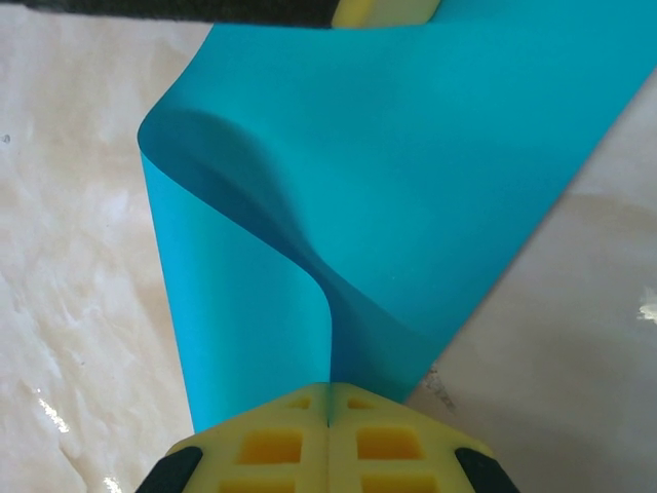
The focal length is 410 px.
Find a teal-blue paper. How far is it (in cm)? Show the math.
Location: (347, 182)
Edges: (391, 29), (441, 350)
Apparent size = √((441 - 391)² + (350 - 29)²) = 325 px
Physical size ≈ 7.0 cm
Distance = focal length × physical size / apparent size = 410 × 7.0 / 325 = 8.8 cm
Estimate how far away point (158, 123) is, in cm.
11.9
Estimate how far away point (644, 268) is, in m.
0.071
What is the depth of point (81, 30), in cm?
13.3
